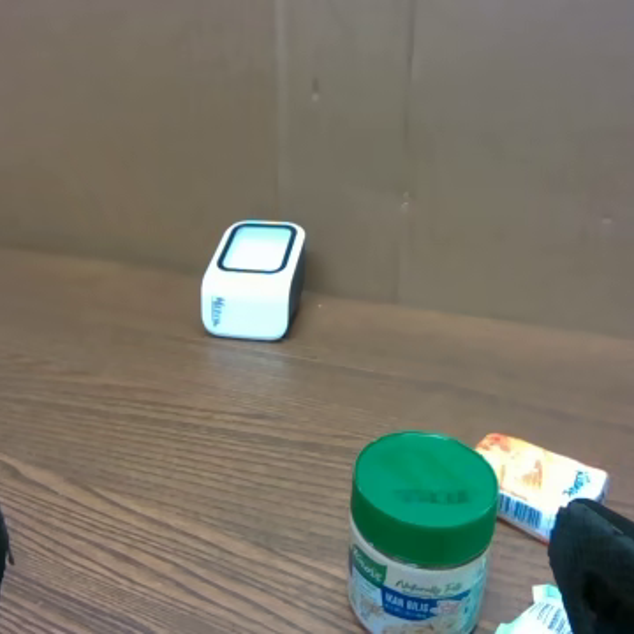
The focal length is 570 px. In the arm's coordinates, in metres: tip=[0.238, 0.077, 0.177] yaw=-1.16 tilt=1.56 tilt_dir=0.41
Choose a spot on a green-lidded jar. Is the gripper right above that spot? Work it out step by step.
Green-lidded jar: pixel (423, 481)
Spot straight below the gripper: below the image
Offset right in the image ≈ 0.061 m
Offset up in the image ≈ 0.130 m
Image right, in the arm's axes = (cos(yaw), sin(yaw)) = (cos(-1.16), sin(-1.16)) = (0.399, -0.917)
Image up, in the arm's axes = (-sin(yaw), cos(yaw)) = (0.917, 0.399)
Move = offset right × image right + offset up × image up = 0.061 × (0.399, -0.917) + 0.130 × (0.917, 0.399) = (0.144, -0.004) m
Goal = tip + move = (0.238, 0.077) + (0.144, -0.004) = (0.382, 0.073) m
Distance to move = √(0.144² + (-0.004)²) = 0.144 m
Lined up (within 0.02 m)? 0.144 ≥ 0.02, so no
